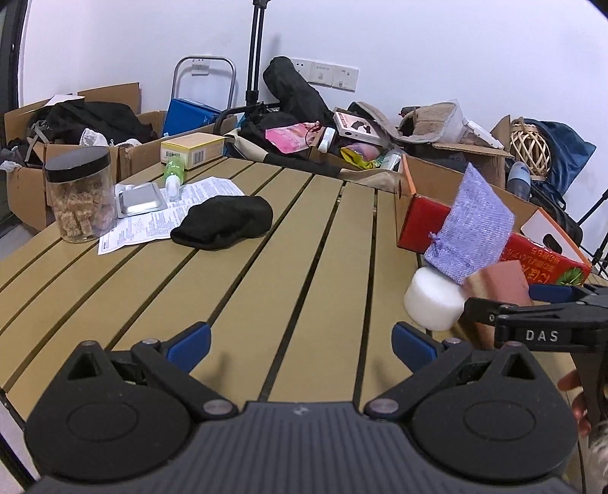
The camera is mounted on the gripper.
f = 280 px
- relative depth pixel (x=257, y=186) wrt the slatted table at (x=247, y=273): 17.4 centimeters.
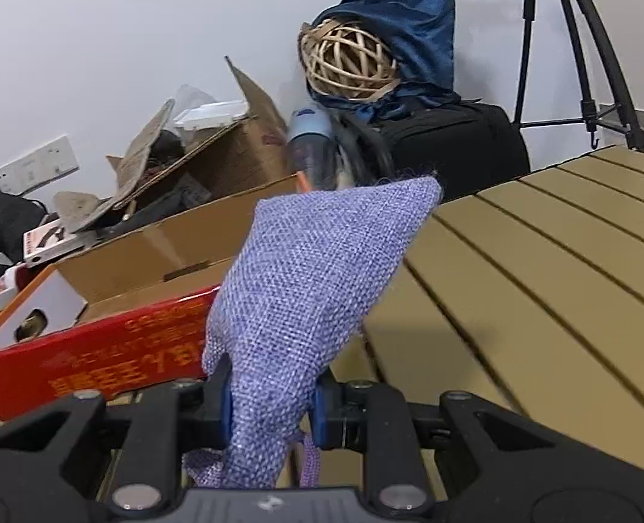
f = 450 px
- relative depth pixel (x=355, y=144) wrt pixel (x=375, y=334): 20.4 centimeters.
